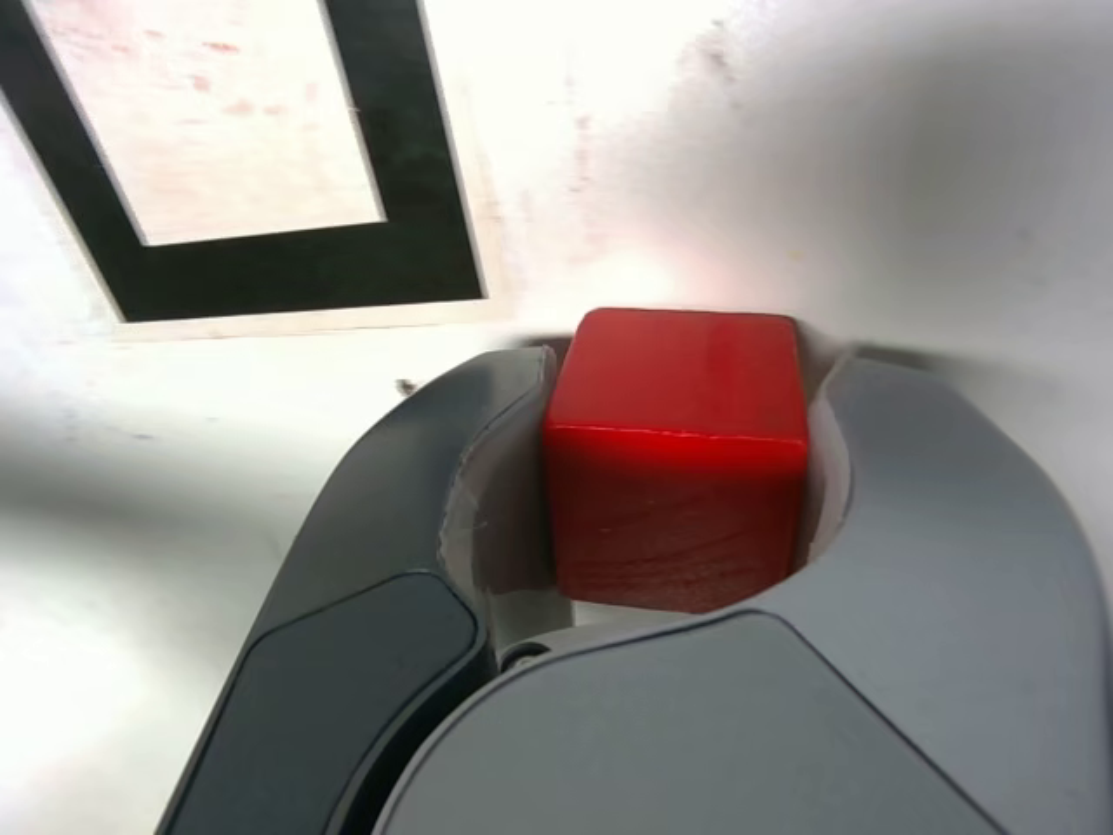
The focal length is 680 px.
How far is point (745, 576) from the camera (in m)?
0.117
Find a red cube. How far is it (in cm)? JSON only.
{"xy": [679, 453], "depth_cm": 10.5}
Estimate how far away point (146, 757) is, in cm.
31.7
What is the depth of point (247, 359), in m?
0.168
